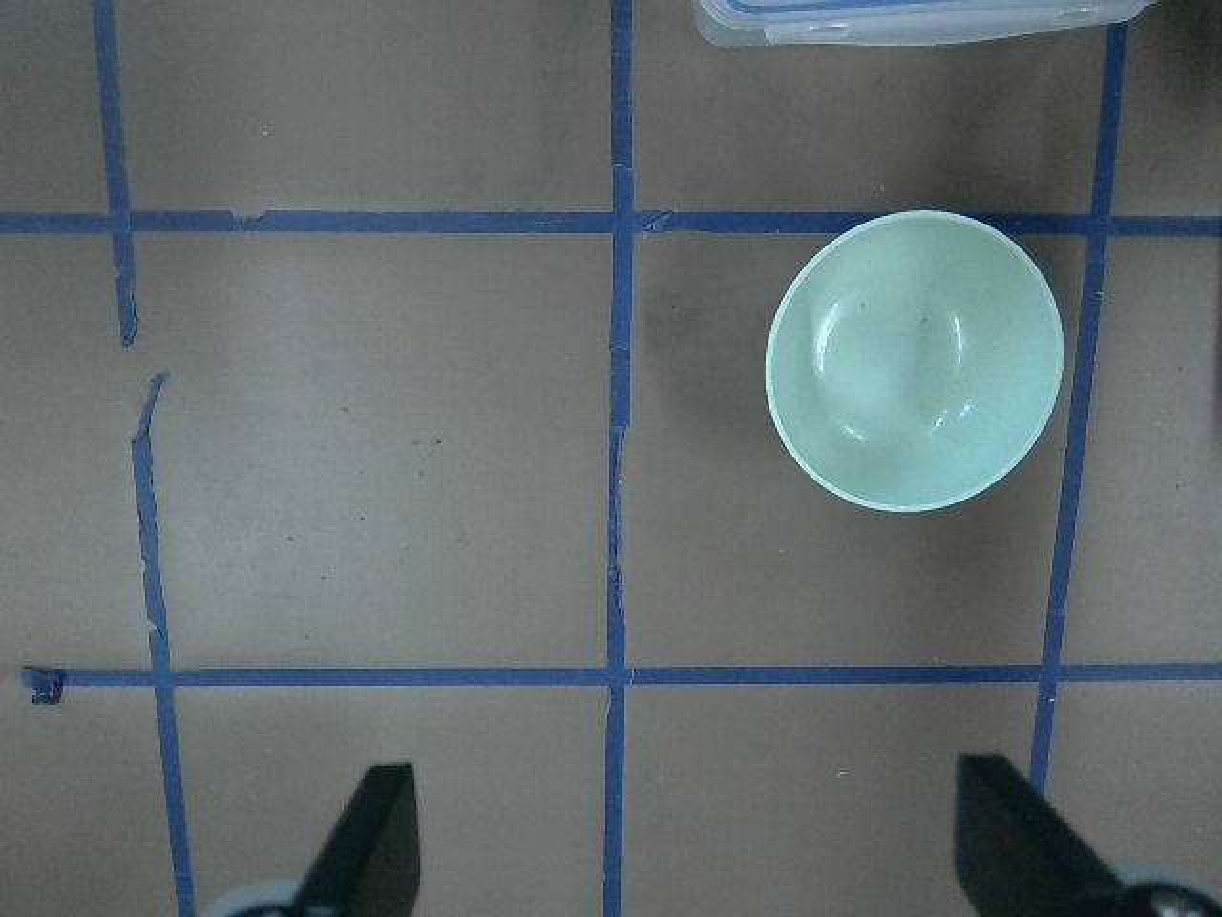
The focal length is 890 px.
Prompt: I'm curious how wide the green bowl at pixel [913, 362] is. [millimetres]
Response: About 133 mm

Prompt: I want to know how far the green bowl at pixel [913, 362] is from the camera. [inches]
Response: About 17.9 in

